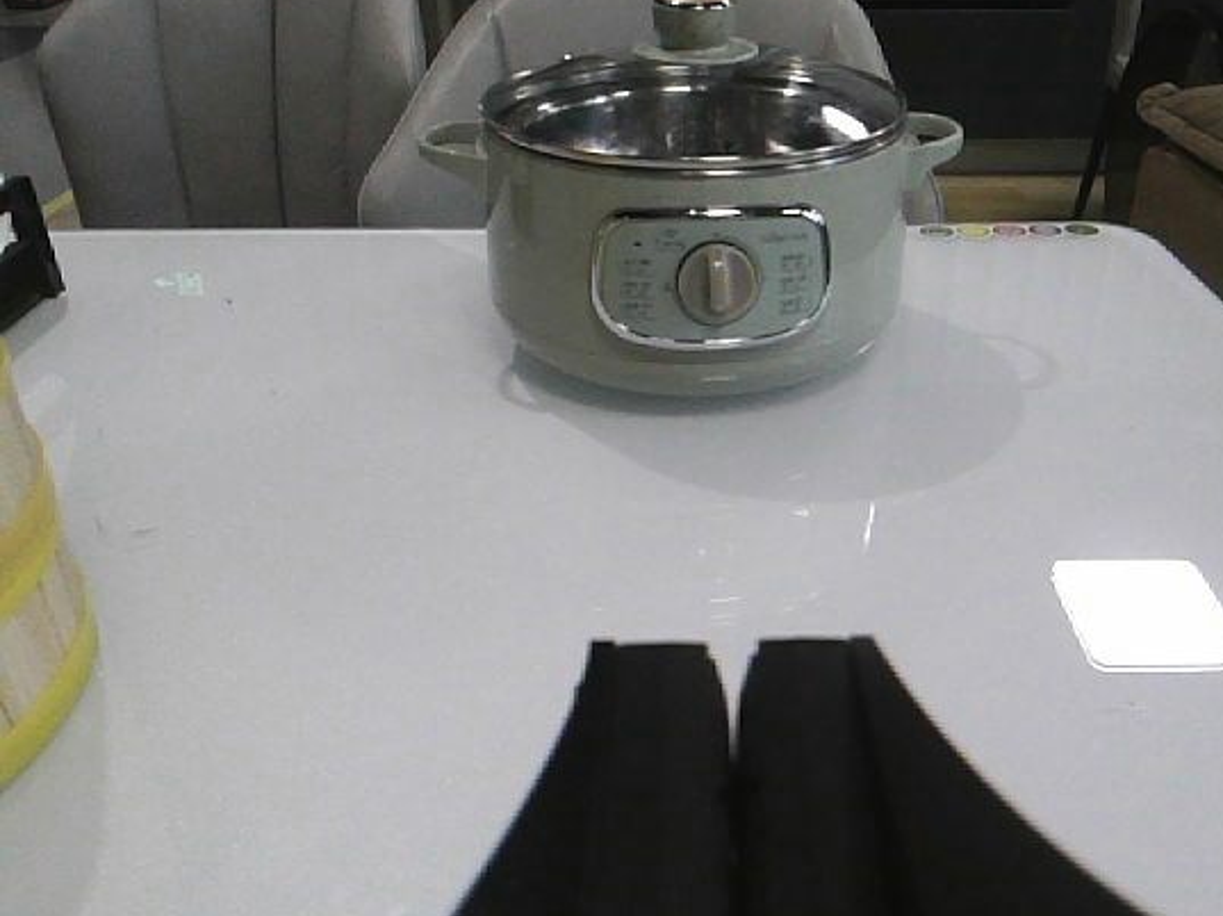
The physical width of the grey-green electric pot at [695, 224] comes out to 10.0 inches.
